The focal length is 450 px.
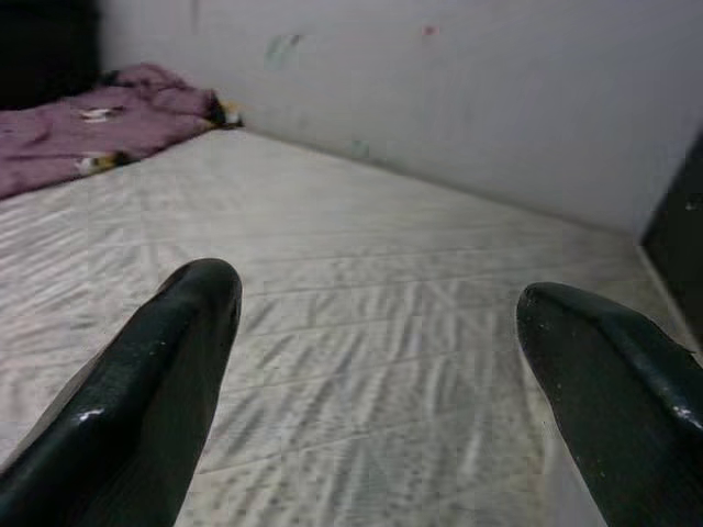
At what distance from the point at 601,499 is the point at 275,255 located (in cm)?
79.7

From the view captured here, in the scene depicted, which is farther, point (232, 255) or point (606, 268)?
point (606, 268)

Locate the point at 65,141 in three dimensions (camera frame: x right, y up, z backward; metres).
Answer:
(-0.704, 0.291, -1.081)

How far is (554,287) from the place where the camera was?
0.097m

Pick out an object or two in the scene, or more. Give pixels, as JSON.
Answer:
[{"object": "plain light wall", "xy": [441, 99]}]

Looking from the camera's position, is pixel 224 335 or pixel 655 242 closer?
pixel 224 335

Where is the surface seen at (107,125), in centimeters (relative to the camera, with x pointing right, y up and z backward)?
(-67.0, 36.6, -120.3)

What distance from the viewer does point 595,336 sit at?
0.246 ft

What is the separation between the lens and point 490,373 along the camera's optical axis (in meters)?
0.664

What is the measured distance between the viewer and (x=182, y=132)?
4.229 feet

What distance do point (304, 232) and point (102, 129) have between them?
68.1cm

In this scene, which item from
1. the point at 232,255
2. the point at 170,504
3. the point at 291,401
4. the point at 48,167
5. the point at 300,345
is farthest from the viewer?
the point at 48,167

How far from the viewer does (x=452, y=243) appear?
1.004m

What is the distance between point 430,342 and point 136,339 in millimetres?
663

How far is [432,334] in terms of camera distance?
28.40 inches

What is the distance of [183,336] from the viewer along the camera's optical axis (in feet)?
0.229

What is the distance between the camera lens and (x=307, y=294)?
0.755 metres

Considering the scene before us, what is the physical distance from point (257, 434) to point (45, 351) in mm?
297
